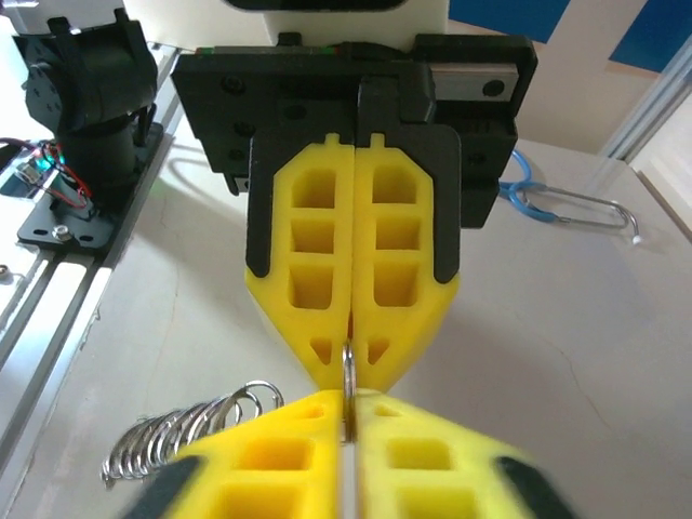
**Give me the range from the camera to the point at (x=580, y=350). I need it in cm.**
It's 40.7 centimetres away.

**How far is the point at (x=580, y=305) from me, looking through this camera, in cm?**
Estimated at 45.2 centimetres.

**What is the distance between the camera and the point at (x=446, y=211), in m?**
Around 0.104 metres.

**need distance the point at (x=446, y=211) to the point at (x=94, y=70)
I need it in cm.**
~31.3 centimetres

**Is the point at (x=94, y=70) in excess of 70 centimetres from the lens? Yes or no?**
No

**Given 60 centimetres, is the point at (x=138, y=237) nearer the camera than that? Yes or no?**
Yes

